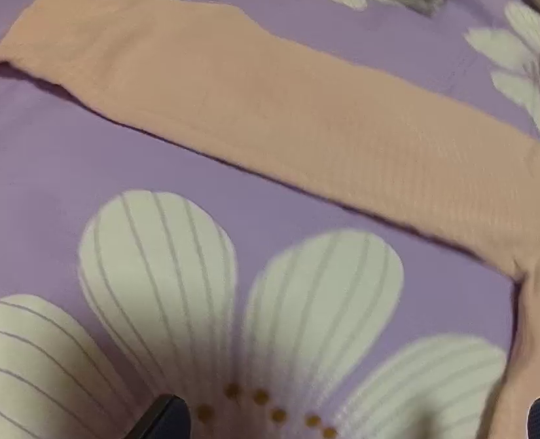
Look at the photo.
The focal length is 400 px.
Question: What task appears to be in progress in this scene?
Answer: A garment laid out flat appears to be about to be handled, possibly for folding.

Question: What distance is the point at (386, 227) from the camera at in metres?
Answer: 0.19

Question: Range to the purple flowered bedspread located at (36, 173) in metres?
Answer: 0.16

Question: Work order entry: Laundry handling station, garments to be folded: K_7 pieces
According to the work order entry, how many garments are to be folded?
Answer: K_7 pieces

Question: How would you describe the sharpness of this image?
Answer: Somewhat soft and slightly blurry

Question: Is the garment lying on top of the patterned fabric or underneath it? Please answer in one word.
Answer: On

